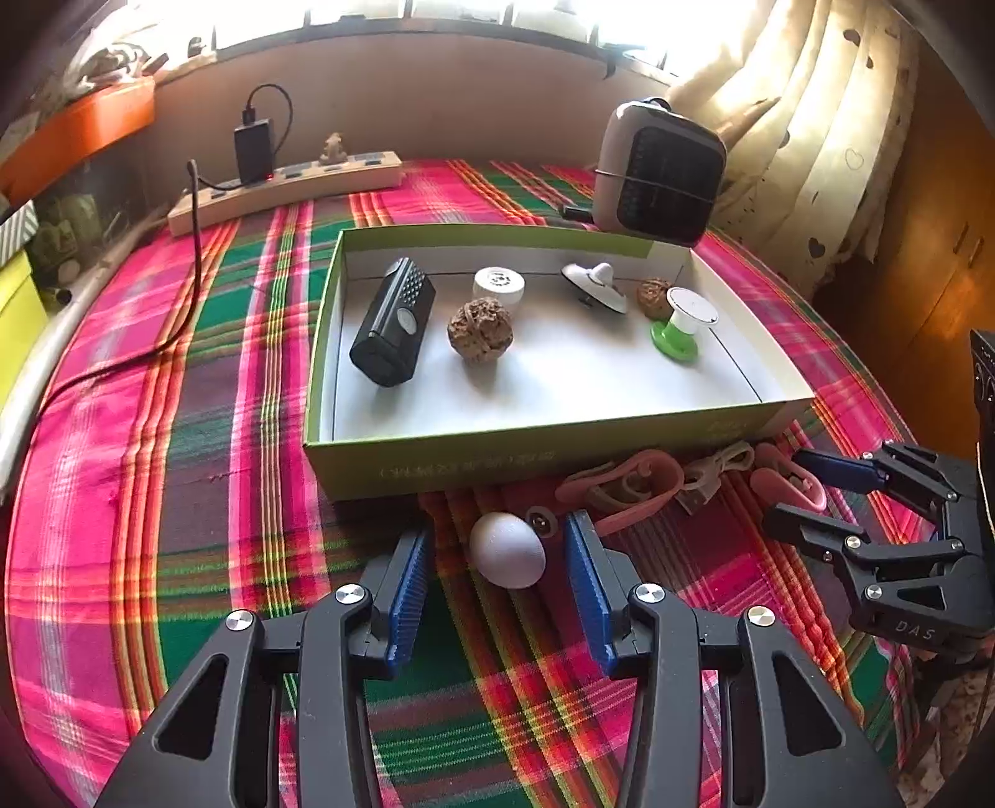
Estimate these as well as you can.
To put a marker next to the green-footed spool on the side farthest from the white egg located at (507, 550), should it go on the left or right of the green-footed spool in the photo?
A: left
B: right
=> B: right
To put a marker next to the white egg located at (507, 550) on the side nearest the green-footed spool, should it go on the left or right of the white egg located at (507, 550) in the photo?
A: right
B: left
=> A: right
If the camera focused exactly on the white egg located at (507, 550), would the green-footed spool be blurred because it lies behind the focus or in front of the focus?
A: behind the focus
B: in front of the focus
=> A: behind the focus
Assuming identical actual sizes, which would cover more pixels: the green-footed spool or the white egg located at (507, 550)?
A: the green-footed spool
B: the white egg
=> B: the white egg
